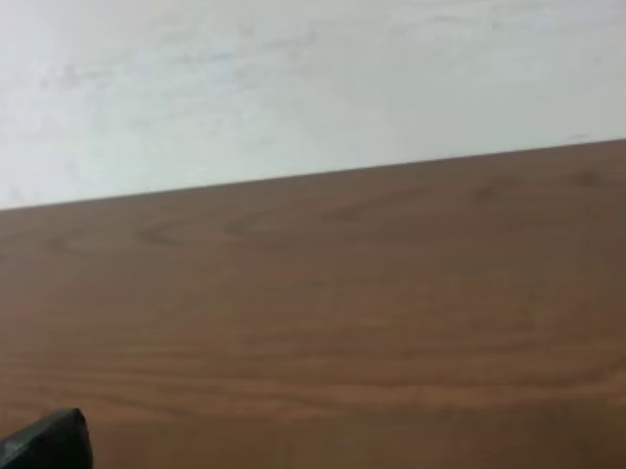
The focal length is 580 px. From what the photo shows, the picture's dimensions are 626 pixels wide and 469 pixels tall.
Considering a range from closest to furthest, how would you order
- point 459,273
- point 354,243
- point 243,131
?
point 459,273
point 354,243
point 243,131

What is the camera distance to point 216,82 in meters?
0.611

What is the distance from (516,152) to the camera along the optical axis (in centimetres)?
57.6

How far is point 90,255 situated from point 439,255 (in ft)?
1.128

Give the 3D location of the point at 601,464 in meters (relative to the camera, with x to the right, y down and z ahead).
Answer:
(0.138, 0.110, 0.260)

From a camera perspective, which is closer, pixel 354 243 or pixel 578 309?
pixel 578 309

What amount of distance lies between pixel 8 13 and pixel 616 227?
619 mm

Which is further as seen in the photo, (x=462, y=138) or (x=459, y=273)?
(x=462, y=138)

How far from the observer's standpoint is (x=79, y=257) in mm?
587

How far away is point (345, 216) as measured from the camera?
538 millimetres

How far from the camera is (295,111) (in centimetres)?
60.7

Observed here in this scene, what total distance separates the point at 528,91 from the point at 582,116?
0.059 meters

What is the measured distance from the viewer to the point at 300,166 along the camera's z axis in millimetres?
638

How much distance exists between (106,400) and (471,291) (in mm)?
255

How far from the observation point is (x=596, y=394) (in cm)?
29.5

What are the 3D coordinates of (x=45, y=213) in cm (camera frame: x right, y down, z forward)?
(-31.2, -2.5, 71.6)

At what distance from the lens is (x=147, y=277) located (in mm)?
524

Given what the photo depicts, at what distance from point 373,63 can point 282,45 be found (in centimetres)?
9.1

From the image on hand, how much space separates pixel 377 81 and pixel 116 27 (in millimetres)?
268

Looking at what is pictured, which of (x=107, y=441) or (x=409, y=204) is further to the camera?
(x=409, y=204)

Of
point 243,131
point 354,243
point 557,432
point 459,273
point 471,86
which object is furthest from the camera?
point 243,131

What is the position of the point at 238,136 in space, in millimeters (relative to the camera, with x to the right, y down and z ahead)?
(-78, -105, 636)

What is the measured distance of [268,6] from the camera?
0.562 m
